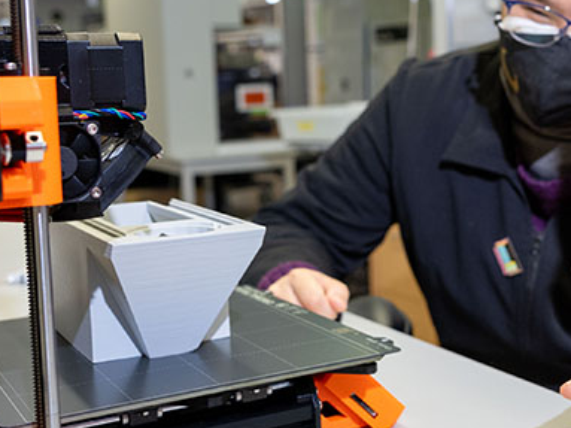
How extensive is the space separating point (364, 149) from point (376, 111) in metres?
0.07

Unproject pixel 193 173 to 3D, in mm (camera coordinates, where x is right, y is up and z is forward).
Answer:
(-348, 159, 3867)

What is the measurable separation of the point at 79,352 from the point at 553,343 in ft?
2.55

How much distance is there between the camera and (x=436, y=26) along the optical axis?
131 inches

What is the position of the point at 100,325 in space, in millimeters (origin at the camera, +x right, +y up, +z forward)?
(-148, -91, 838)

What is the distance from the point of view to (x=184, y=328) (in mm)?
848

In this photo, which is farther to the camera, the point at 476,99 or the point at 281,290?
the point at 476,99

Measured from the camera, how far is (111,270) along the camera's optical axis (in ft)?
2.60

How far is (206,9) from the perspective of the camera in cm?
406

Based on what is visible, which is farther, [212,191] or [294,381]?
[212,191]

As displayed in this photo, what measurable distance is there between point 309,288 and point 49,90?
67 centimetres

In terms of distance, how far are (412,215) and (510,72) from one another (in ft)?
1.01

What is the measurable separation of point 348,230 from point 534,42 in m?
0.49

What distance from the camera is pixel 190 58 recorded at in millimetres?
4035

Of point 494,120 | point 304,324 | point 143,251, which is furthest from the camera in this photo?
point 494,120

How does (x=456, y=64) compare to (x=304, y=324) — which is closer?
(x=304, y=324)

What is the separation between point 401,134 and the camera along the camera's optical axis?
1561 mm

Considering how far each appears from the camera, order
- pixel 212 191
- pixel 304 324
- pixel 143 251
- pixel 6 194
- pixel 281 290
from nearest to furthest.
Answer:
pixel 6 194
pixel 143 251
pixel 304 324
pixel 281 290
pixel 212 191

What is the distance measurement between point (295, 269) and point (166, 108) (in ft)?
9.14

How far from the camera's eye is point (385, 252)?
3.26m

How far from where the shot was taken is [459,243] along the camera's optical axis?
1.50 metres

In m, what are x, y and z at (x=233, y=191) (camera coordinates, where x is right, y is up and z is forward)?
(-0.21, 0.10, 4.19)

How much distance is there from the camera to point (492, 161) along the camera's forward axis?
1.44 metres
